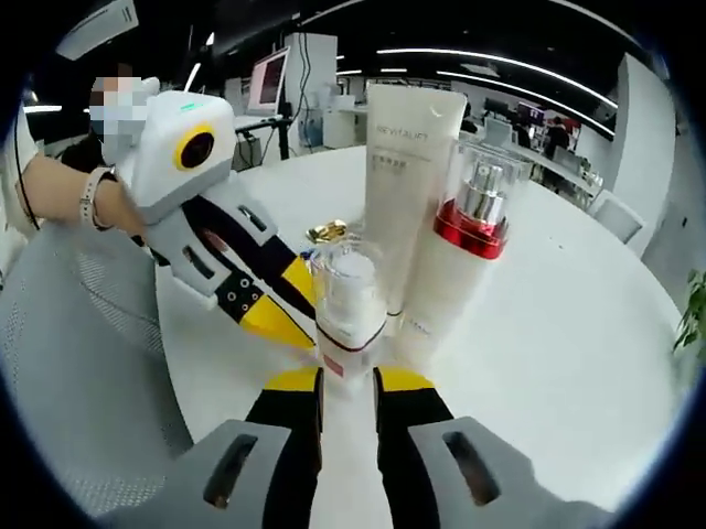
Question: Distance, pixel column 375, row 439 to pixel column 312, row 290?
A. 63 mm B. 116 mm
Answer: B

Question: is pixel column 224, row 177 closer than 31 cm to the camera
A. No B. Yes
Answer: B

